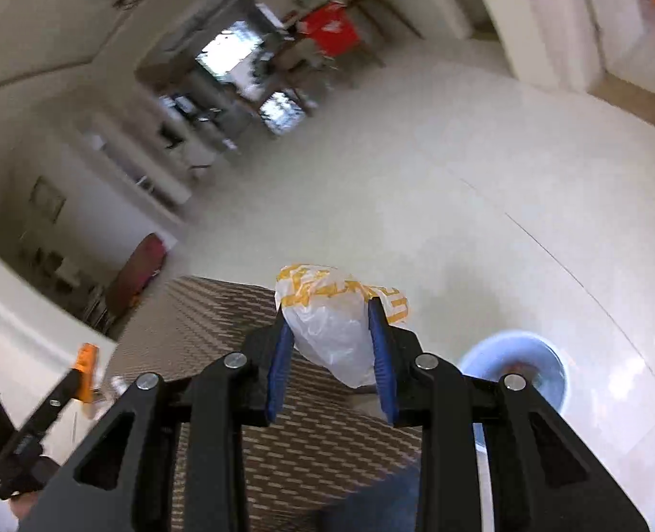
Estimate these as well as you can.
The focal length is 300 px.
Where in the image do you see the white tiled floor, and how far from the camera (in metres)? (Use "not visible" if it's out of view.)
[474, 175], 1.30 meters
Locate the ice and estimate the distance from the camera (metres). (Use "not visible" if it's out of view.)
not visible
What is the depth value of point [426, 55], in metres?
2.35 meters
